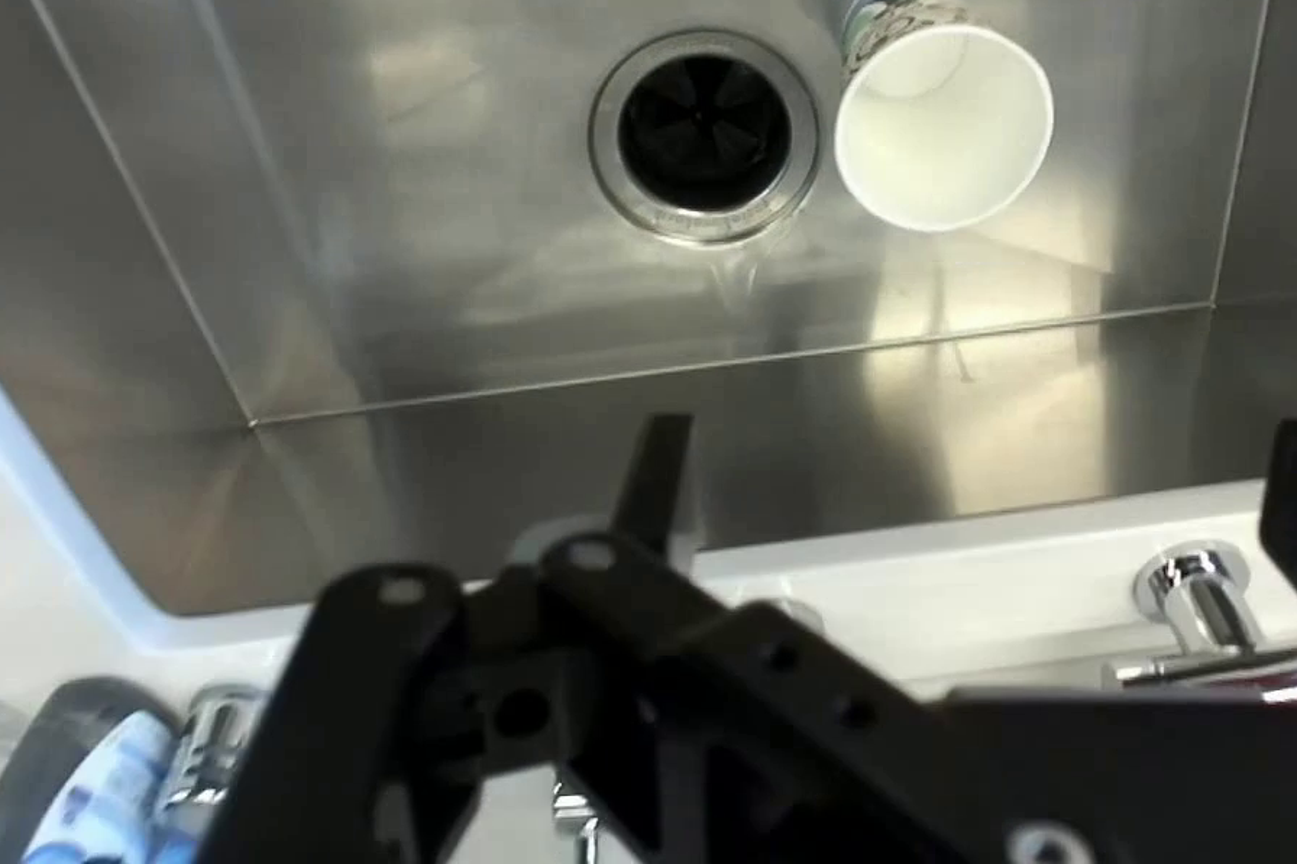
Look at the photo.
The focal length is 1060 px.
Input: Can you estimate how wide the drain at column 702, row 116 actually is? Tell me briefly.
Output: The drain at column 702, row 116 measures 11.4 cm across.
